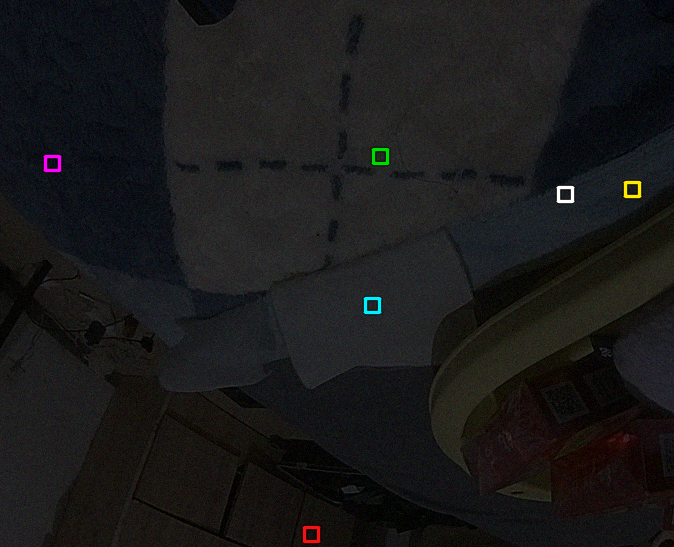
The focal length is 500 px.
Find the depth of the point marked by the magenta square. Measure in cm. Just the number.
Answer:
15.1
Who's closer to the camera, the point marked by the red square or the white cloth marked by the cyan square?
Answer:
white cloth marked by the cyan square
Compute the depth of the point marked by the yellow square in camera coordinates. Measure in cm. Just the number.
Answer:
11.0
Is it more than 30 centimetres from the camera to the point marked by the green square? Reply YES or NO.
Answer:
NO
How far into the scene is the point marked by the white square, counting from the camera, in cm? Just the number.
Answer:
12.0
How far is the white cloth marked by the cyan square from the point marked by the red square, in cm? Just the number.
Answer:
162.6
